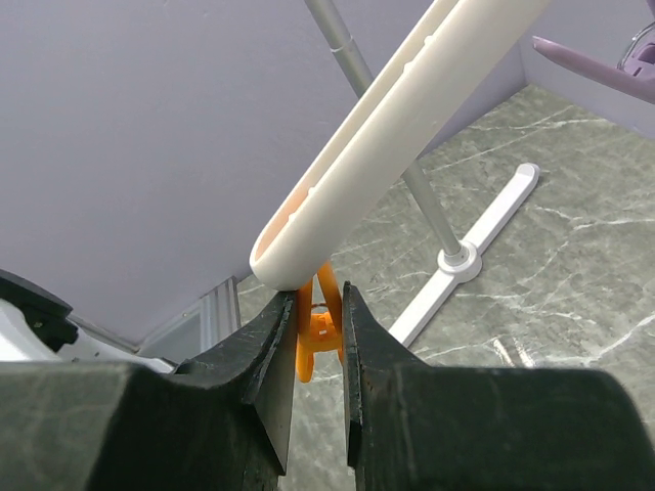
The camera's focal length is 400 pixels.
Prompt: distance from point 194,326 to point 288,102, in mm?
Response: The distance is about 494 mm.

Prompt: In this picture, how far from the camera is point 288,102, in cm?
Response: About 67.6 cm.

